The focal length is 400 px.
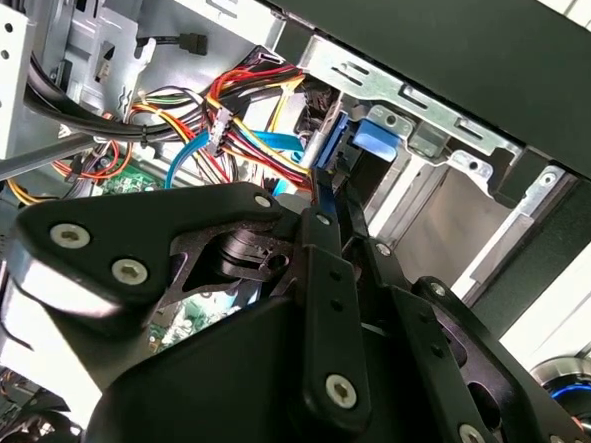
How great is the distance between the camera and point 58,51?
0.29 metres

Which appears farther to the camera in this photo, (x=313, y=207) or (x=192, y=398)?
(x=313, y=207)

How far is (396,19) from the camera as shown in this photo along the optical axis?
0.397 ft

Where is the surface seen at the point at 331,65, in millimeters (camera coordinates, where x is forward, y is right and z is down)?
(133, 12, -52)

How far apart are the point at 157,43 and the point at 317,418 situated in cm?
30.3

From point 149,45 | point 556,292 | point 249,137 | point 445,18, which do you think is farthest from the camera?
point 556,292

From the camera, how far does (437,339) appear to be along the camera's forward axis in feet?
0.29

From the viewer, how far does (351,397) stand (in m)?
0.06

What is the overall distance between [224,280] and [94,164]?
26.0 centimetres

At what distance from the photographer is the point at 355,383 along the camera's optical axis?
67 millimetres

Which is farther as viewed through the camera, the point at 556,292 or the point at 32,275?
the point at 556,292

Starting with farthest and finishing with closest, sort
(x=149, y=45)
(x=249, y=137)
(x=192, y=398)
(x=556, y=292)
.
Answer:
(x=556, y=292) → (x=149, y=45) → (x=249, y=137) → (x=192, y=398)

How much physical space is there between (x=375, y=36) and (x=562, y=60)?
5.8cm

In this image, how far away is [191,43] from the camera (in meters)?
0.29

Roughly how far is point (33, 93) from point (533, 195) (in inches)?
9.44

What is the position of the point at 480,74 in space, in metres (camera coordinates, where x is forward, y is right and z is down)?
(0.124, 0.058, -0.046)

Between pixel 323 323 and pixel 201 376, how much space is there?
0.03 metres

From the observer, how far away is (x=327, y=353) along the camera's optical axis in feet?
0.23

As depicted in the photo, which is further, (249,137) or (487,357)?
(249,137)

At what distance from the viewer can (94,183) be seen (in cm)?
32.6

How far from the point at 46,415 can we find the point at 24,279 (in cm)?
36.9

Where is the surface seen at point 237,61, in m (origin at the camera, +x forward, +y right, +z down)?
(0.299, -0.043, -0.120)

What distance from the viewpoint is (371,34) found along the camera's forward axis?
0.406 ft
